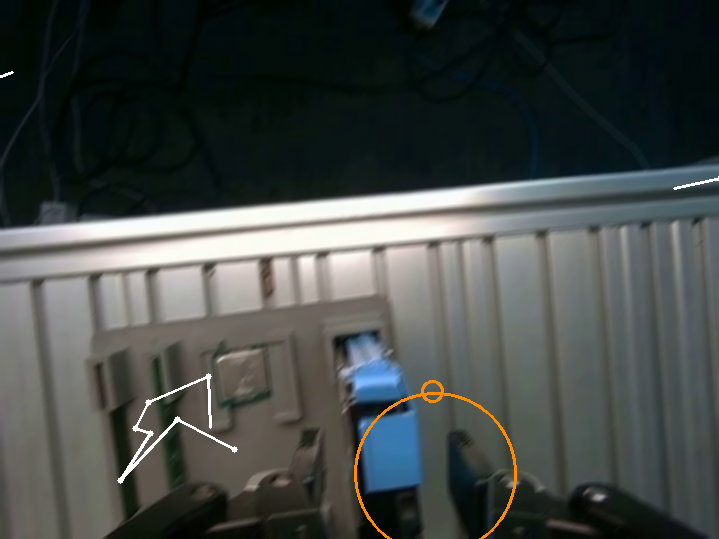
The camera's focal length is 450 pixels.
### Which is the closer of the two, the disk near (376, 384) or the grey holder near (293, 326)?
the disk

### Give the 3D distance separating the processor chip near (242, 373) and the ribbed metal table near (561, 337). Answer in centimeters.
roughly 23 cm

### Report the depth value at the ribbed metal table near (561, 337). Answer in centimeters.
roughly 33 cm

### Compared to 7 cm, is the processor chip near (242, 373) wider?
nope

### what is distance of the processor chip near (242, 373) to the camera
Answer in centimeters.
roughly 30 cm

